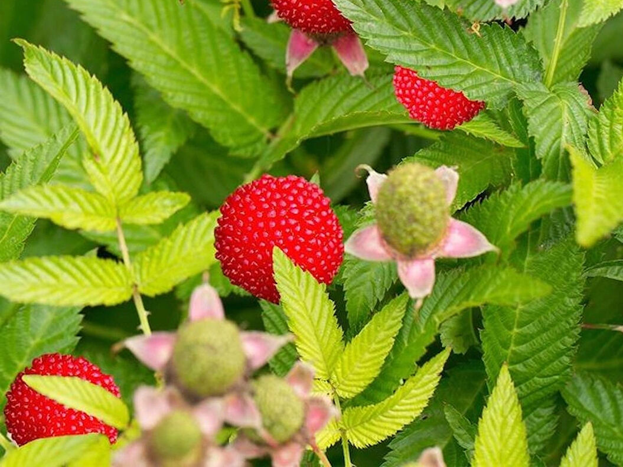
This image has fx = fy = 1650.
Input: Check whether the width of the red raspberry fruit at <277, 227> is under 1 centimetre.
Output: No.
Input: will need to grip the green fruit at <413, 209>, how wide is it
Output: 1.5 centimetres.
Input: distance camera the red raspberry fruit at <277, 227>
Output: 29.2 centimetres.
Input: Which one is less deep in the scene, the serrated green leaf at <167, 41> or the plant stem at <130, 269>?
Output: The plant stem.
